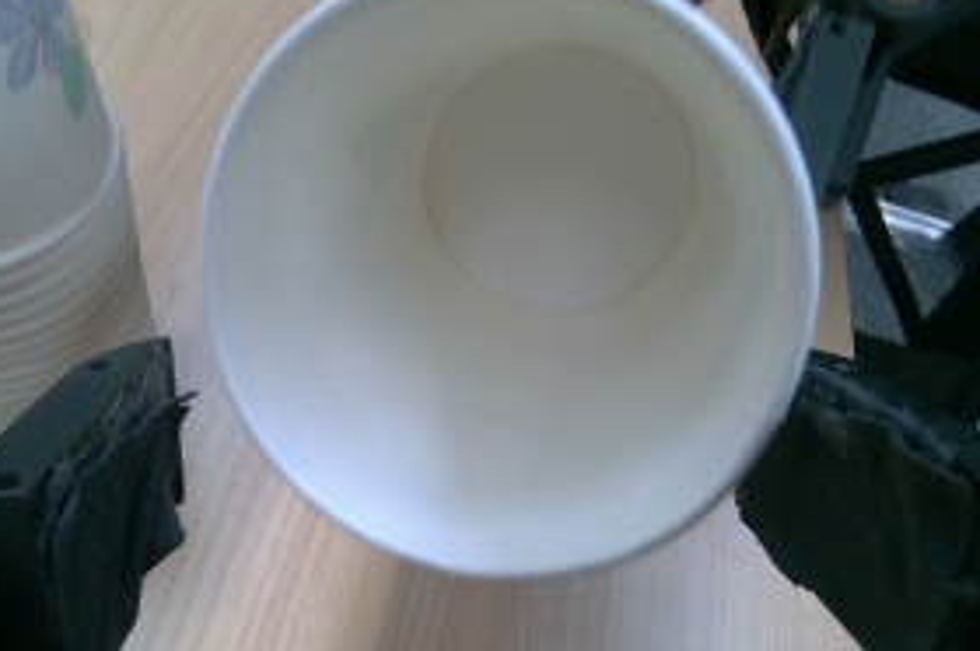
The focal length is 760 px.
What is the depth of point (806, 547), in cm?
8.2
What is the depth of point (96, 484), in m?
0.074
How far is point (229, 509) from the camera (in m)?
0.230
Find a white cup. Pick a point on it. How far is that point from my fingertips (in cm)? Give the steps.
Where the fingertips would meet: pixel (452, 388), depth ≈ 11.2 cm
White cup: pixel (512, 222), depth ≈ 13.5 cm
Forward = object depth - fingertip depth = 13.5 - 11.2 = 2.3 cm
Right of the fingertips ≈ 1.3 cm
Down from the fingertips ≈ -2.9 cm
Total distance = sqrt(forward^2 + right^2 + down^2) = sqrt(2.3^2 + 1.3^2 + (-2.9)^2) = 3.9 cm
